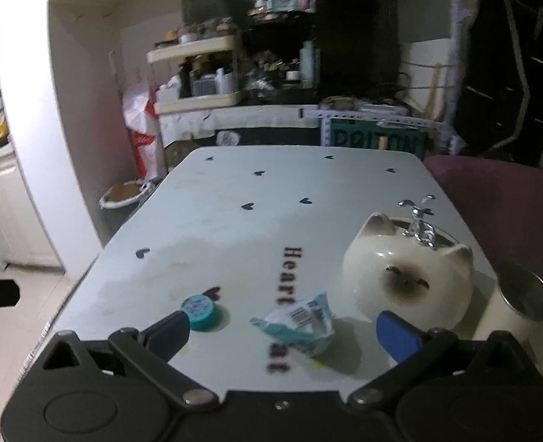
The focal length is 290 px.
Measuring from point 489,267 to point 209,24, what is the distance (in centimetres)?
109.7

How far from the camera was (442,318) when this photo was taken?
0.270m

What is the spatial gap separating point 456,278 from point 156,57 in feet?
3.531

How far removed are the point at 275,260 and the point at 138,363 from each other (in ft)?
1.236

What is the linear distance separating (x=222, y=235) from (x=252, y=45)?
767mm

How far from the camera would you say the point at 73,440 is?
0.107 ft

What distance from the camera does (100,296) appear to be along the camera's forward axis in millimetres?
381

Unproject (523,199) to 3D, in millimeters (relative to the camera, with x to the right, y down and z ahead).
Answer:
(854, -94, 713)

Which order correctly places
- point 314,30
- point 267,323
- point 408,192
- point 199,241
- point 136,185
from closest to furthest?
1. point 267,323
2. point 199,241
3. point 408,192
4. point 314,30
5. point 136,185

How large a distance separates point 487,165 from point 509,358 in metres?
0.931

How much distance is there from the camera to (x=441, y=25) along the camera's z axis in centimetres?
67.5

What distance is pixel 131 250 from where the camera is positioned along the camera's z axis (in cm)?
47.5

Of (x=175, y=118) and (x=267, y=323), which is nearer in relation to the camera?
(x=267, y=323)

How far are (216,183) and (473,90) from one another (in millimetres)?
812

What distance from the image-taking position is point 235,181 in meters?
0.677

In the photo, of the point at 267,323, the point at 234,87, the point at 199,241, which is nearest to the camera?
the point at 267,323

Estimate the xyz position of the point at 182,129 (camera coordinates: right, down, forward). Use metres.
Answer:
(-0.330, -0.343, 1.008)

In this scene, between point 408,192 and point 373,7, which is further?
point 373,7

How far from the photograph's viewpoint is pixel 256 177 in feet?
2.259

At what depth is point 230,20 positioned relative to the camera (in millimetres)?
857

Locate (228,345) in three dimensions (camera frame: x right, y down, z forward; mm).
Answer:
(-51, 144, 314)

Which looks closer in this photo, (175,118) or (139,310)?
(139,310)

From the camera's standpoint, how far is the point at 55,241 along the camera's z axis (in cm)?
128.5
